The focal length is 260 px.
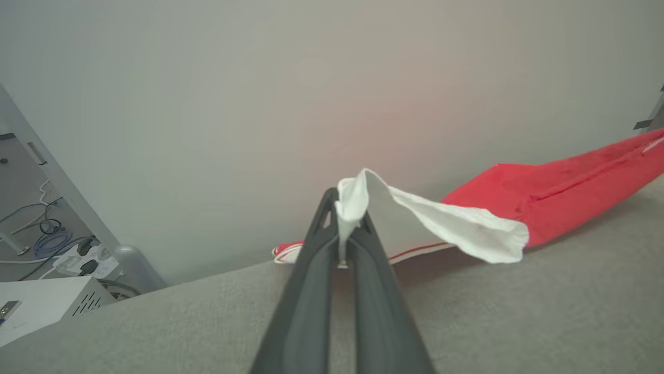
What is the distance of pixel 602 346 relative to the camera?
0.15m

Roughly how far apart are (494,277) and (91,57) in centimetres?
47.9

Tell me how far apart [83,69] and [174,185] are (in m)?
0.18

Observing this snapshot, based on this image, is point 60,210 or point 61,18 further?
point 60,210

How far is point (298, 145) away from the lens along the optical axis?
39.5cm

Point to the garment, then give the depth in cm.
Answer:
(561, 191), 24.6 cm

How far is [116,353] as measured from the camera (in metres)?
0.18

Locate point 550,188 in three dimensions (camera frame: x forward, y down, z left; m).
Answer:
(0.249, 0.011, -0.220)

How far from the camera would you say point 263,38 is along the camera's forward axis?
0.31 meters

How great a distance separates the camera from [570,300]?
0.581 ft

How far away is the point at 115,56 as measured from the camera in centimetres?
29.0

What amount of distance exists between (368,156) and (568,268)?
0.937 feet

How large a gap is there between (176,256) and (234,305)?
33.5cm

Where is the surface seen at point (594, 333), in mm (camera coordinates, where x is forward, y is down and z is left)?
(155, 102, -173)

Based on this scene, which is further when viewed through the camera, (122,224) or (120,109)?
(122,224)

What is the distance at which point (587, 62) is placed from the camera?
0.42m

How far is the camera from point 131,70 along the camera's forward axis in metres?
0.30

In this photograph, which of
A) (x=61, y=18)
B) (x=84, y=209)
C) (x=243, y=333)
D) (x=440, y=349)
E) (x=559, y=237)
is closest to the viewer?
(x=440, y=349)
